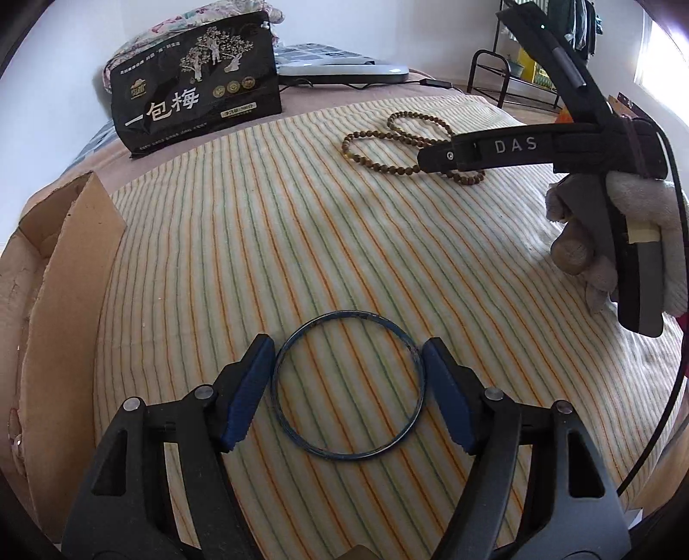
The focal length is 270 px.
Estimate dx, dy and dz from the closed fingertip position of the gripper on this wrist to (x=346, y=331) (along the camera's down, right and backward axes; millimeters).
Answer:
(-6, 1, 5)

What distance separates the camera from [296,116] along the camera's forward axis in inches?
10.56

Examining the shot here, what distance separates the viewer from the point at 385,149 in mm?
220

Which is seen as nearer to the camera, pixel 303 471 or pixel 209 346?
pixel 303 471

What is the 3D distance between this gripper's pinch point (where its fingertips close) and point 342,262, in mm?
45

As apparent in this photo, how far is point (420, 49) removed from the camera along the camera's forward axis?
1.289 metres

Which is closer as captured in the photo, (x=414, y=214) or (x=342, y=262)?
(x=342, y=262)

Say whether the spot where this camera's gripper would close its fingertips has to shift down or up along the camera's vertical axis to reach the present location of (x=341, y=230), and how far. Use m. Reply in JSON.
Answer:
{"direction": "up", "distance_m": 0.060}

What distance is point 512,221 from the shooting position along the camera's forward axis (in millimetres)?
171

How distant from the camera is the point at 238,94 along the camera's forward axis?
25.6 cm

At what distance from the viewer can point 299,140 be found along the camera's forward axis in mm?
232

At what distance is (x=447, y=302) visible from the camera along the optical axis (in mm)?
134

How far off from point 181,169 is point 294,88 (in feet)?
0.860

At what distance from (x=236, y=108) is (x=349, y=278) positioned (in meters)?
0.280

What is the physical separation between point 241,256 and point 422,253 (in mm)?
108

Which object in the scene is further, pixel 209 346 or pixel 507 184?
pixel 507 184

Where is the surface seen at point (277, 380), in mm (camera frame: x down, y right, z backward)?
(49, -30, -111)

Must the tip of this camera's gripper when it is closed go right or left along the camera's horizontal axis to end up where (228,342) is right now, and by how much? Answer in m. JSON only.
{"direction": "left", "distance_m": 0.058}

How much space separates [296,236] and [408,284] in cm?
7.3

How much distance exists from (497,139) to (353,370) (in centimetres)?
13.3

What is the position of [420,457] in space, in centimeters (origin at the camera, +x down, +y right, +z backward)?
(7.9, 3.2, -9.0)

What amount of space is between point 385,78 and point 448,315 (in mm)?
407

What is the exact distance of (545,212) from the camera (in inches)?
7.18

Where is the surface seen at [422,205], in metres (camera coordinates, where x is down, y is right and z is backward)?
(-0.047, 0.054, -0.178)

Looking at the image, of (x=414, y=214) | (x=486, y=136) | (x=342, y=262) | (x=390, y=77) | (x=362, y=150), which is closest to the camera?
(x=486, y=136)

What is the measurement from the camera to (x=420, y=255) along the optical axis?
0.153 m

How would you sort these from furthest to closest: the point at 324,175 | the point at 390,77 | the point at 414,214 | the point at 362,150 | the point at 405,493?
the point at 390,77 → the point at 362,150 → the point at 324,175 → the point at 414,214 → the point at 405,493
